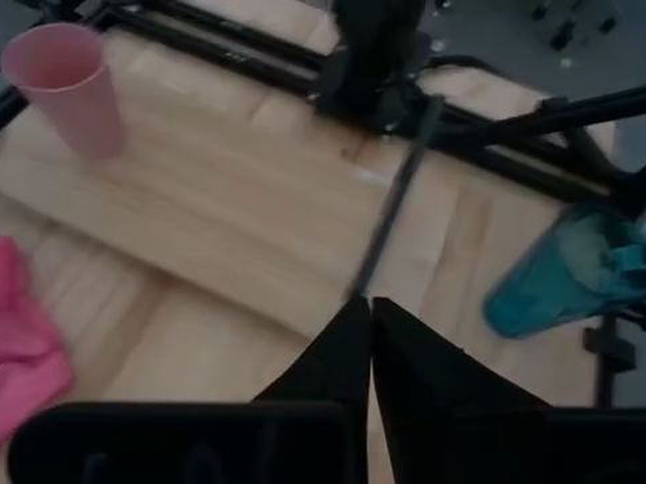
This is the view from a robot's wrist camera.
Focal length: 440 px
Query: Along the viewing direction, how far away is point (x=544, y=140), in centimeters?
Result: Maybe 60.3 cm.
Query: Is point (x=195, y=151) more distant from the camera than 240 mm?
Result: Yes
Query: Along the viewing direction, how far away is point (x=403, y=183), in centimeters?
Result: That's 50.8 cm.
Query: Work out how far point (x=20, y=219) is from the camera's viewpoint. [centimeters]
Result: Estimated at 46.0 cm.
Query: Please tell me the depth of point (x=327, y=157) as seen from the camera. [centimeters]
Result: I'd estimate 49.8 cm.
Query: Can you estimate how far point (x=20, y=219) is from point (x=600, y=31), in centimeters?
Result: 280.5 cm or so.
